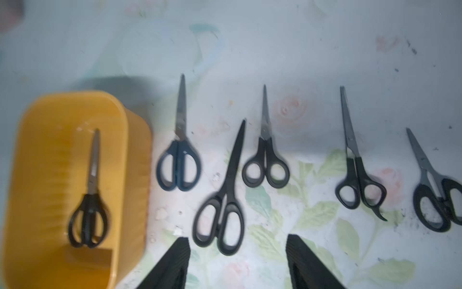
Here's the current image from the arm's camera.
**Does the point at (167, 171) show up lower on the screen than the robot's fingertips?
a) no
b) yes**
a

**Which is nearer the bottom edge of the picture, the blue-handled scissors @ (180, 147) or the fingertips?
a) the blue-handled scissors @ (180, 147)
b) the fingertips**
b

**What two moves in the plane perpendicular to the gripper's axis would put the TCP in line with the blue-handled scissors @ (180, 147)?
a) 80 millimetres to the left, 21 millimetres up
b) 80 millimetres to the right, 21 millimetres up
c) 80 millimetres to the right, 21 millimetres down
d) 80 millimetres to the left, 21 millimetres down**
d

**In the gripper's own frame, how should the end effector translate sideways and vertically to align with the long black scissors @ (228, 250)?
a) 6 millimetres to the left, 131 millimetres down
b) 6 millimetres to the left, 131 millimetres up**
a

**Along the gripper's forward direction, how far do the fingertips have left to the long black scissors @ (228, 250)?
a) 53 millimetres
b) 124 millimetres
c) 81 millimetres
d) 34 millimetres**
c

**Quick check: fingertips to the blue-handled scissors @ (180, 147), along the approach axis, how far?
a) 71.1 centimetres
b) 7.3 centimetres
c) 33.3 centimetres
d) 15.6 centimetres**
d

